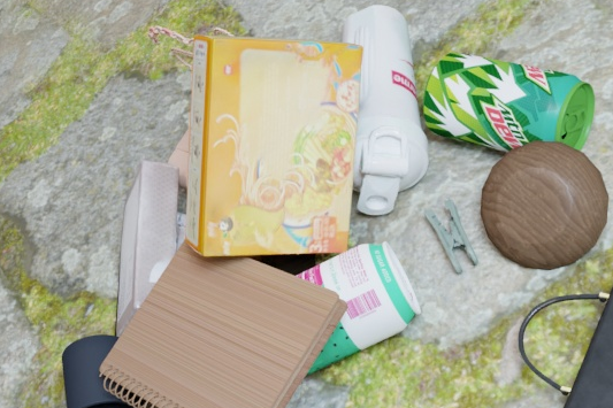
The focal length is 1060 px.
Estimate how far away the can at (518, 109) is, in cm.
100.7
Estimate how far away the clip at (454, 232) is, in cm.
99.9
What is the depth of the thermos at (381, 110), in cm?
107.3
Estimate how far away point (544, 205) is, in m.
0.925
